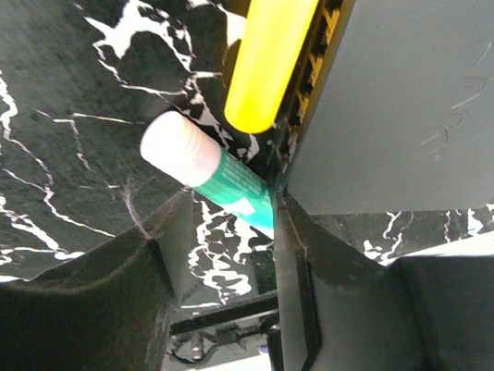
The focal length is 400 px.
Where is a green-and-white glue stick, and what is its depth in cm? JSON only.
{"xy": [178, 148], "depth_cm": 13.9}
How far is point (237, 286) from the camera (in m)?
0.262
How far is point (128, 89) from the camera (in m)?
0.134
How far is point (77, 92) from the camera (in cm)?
13.2
